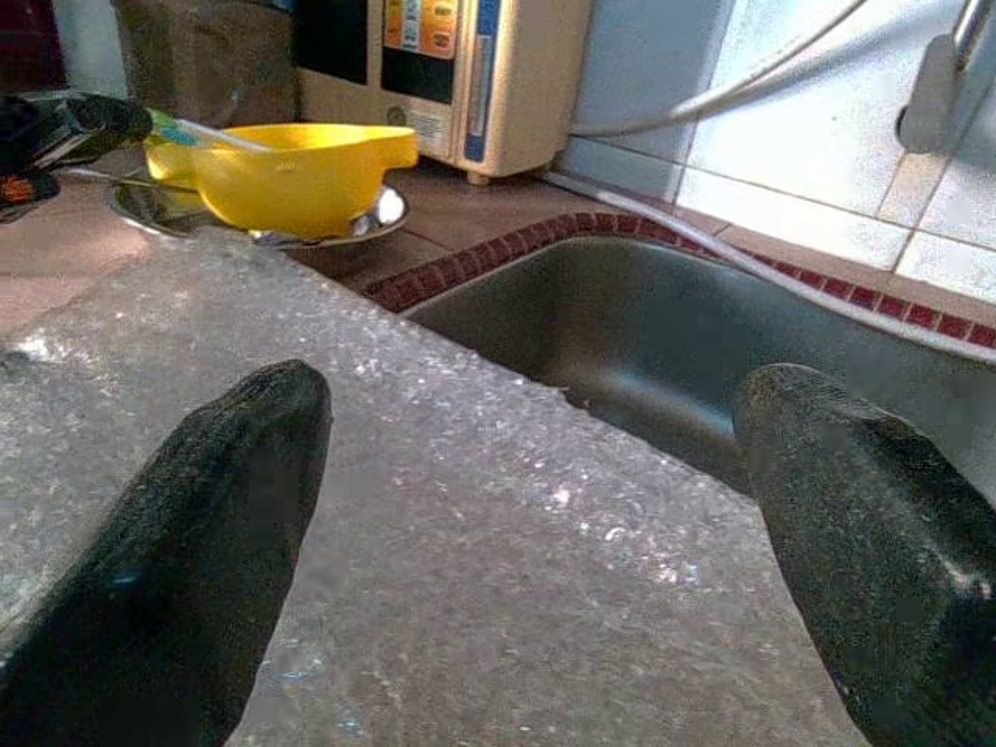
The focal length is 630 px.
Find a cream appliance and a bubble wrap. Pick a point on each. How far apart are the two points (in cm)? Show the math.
Cream appliance: pixel (478, 73), depth ≈ 45.8 cm
Bubble wrap: pixel (520, 576), depth ≈ 15.1 cm
Difference across the image ≈ 26.2 cm
Depth difference = 45.8 − 15.1 = 30.7 cm
Distance = √(difference across the image² + depth difference²) = √(26.2² + 30.7²) = 40.4 cm
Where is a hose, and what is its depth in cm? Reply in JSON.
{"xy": [718, 97], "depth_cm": 52.1}
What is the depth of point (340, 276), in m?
0.335
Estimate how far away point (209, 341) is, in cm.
21.6
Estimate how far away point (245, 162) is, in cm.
31.3
